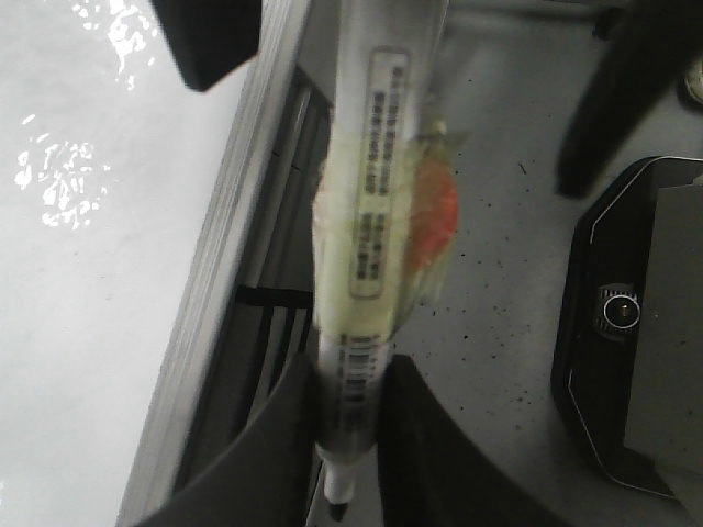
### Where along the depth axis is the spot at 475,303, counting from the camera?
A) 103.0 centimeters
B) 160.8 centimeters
A

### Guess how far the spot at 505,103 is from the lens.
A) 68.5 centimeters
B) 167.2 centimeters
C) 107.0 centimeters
C

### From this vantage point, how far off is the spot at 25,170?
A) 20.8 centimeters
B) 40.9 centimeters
A

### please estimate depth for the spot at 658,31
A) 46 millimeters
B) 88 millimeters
B

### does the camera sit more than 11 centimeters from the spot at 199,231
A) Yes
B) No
A

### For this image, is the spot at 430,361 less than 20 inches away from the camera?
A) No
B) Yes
A

